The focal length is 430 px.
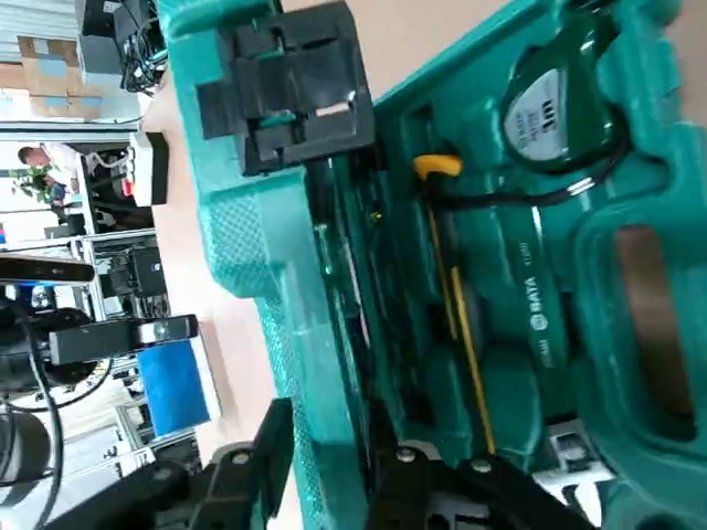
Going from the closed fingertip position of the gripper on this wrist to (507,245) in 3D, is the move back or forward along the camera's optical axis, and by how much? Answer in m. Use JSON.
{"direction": "forward", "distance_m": 0.096}

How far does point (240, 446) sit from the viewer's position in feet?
0.38

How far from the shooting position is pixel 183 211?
951mm

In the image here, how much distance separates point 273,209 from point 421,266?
0.661 feet

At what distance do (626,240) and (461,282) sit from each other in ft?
0.34

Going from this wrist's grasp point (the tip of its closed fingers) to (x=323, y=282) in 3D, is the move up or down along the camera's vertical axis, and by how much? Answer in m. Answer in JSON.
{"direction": "up", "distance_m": 0.050}

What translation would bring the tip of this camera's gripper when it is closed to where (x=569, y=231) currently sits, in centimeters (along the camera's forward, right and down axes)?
(6.3, 11.9, -7.3)

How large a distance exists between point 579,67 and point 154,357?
3.236ft

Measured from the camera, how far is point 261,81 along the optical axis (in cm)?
12.1

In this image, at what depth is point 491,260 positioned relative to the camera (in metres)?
0.26

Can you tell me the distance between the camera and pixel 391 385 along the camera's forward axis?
1.197 ft

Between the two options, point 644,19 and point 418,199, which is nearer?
point 644,19

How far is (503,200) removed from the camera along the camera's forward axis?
24.8cm

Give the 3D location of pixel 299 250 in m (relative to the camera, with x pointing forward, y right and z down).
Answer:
(0.129, -0.017, -0.005)

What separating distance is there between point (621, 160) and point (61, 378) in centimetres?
46.8

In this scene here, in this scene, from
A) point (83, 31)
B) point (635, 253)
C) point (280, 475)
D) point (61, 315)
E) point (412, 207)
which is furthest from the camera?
point (83, 31)

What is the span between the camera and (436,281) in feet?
1.00

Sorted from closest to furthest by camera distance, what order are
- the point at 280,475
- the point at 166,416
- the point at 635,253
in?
1. the point at 280,475
2. the point at 635,253
3. the point at 166,416

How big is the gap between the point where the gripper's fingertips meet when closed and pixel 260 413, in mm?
664

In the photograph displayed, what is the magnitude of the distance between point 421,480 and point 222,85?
11.7 cm

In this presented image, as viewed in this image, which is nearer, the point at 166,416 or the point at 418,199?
the point at 418,199

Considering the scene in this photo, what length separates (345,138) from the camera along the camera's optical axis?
12.1 centimetres

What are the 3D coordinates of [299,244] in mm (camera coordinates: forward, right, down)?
(129, -17, -7)

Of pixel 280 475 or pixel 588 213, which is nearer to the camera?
pixel 280 475

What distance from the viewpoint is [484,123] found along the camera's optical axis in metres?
0.25

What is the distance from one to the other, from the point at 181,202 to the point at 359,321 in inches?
35.77

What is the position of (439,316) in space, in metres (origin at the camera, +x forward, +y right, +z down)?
(0.322, 0.063, 0.037)
